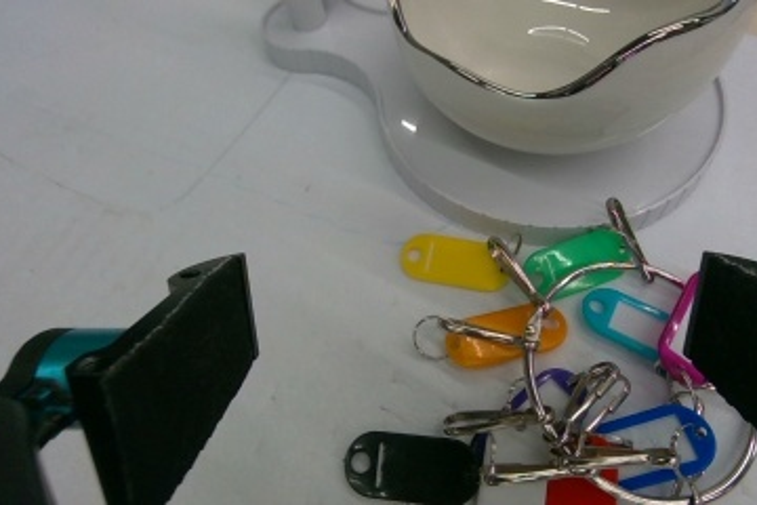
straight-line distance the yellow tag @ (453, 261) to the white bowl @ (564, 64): 11.1 centimeters.
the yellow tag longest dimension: 4.4 centimeters.
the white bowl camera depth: 21.8 centimeters.
